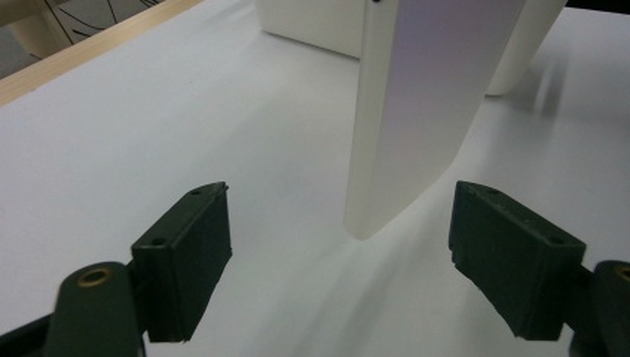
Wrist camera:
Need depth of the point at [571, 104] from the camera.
Roughly 270 millimetres
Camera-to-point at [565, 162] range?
Roughly 229 millimetres
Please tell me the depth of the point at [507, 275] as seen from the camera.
Roughly 66 millimetres
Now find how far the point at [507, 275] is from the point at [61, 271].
Roughly 222 millimetres
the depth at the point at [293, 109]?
Roughly 277 millimetres
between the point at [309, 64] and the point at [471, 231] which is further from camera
The point at [309, 64]
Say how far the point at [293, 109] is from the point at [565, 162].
Roughly 209 millimetres
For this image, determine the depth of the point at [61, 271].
Roughly 183 millimetres
